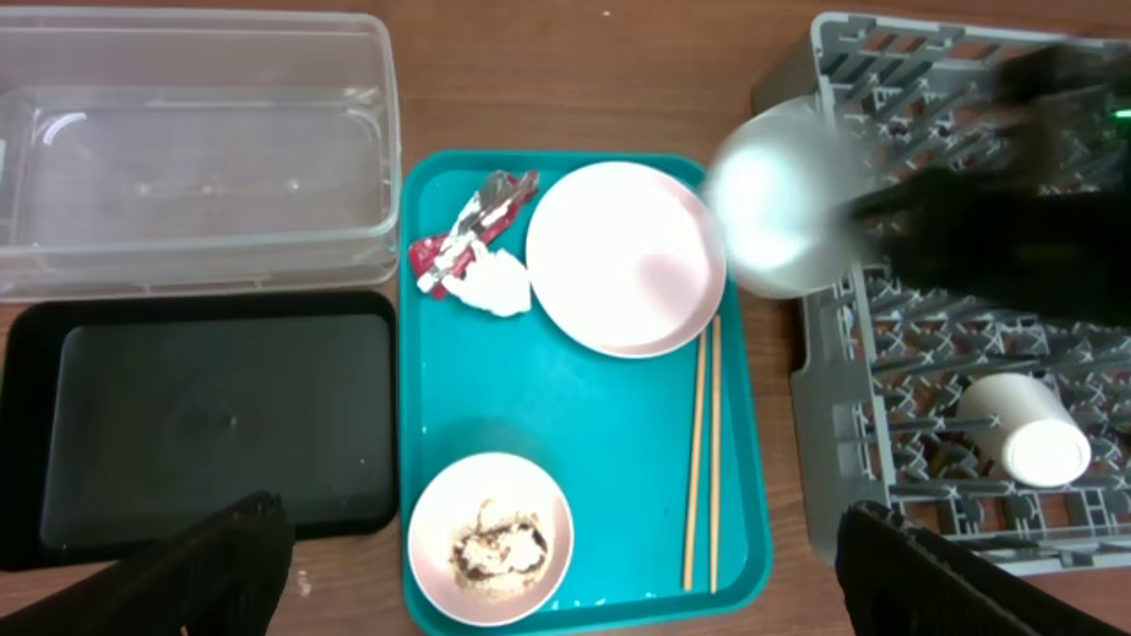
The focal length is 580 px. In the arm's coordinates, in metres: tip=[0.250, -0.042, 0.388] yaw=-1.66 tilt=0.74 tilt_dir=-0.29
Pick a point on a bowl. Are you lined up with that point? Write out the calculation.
Bowl: at (500, 477)
Where the gripper would land if it went straight down: (476, 483)
Error right in the picture ≈ 0.018 m
Error up in the picture ≈ 0.005 m
Picture right, in the arm's axes = (cos(yaw), sin(yaw)) = (cos(-1.66), sin(-1.66)) = (-0.089, -0.996)
Picture up, in the arm's axes = (-sin(yaw), cos(yaw)) = (0.996, -0.089)
Move = error right × picture right + error up × picture up = 0.018 × (-0.089, -0.996) + 0.005 × (0.996, -0.089) = (0.003, -0.018) m
Target = tip + move = (0.250, -0.042) + (0.003, -0.018) = (0.253, -0.060) m
Length of the move = √(0.003² + (-0.018)²) = 0.018 m
Lined up (within 0.02 m)? 0.018 < 0.02, so yes
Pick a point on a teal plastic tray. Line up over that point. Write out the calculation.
Teal plastic tray: at (508, 389)
Where the gripper would land if it went straight down: (476, 483)
Error right in the picture ≈ 0.023 m
Error up in the picture ≈ 0.077 m
Picture right, in the arm's axes = (cos(yaw), sin(yaw)) = (cos(-1.66), sin(-1.66)) = (-0.089, -0.996)
Picture up, in the arm's axes = (-sin(yaw), cos(yaw)) = (0.996, -0.089)
Move = error right × picture right + error up × picture up = 0.023 × (-0.089, -0.996) + 0.077 × (0.996, -0.089) = (0.075, -0.030) m
Target = tip + move = (0.250, -0.042) + (0.075, -0.030) = (0.325, -0.072) m
Length of the move = √(0.075² + (-0.030)²) = 0.081 m
Lined up before the move (within 0.02 m)? 0.081 ≥ 0.02, so no
